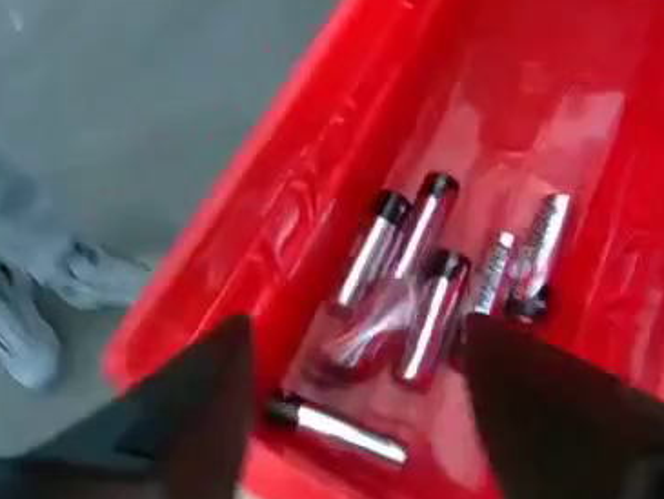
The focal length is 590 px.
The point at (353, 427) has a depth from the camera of 19cm.
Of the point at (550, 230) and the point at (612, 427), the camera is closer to the point at (612, 427).
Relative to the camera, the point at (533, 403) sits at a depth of 8cm.
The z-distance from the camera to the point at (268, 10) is 110cm.
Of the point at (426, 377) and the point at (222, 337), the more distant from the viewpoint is the point at (426, 377).
